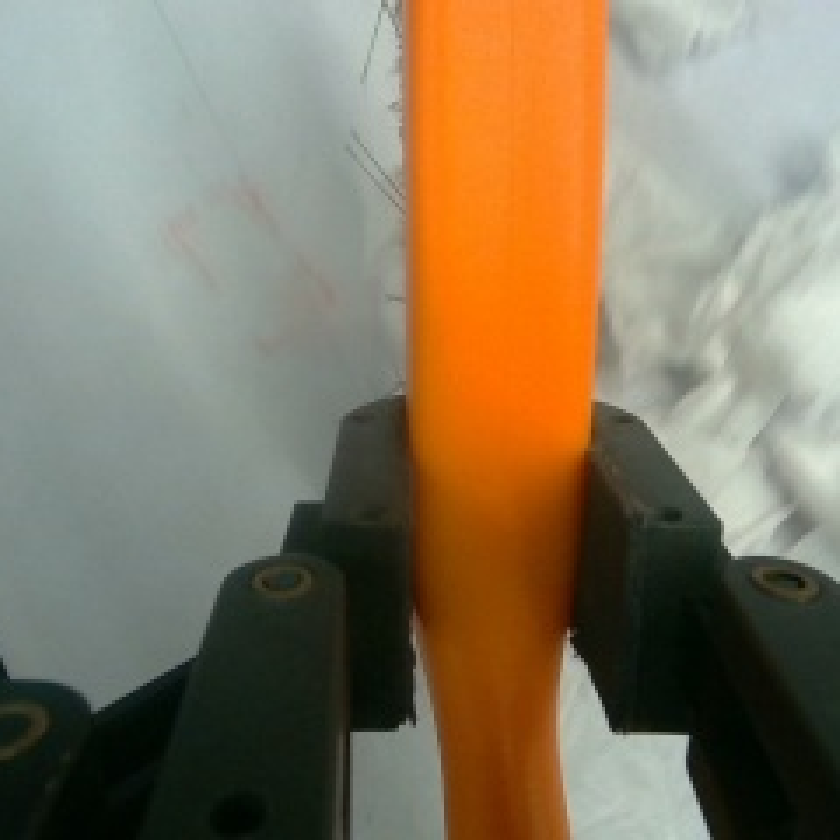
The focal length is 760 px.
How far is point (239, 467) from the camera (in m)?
0.192
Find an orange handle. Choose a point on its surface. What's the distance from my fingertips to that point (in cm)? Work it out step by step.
Where the fingertips would meet: pixel (478, 463), depth ≈ 11.2 cm
Orange handle: pixel (505, 71), depth ≈ 7.9 cm
Ahead = object depth − fingertip depth = 7.9 − 11.2 = -3.3 cm
Right of the fingertips ≈ 0.0 cm
Down from the fingertips ≈ -4.3 cm
Distance = √(ahead² + right² + down²) = √((-3.3)² + 0.0² + (-4.3)²) = 5.4 cm
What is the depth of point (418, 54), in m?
0.080
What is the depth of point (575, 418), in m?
0.088
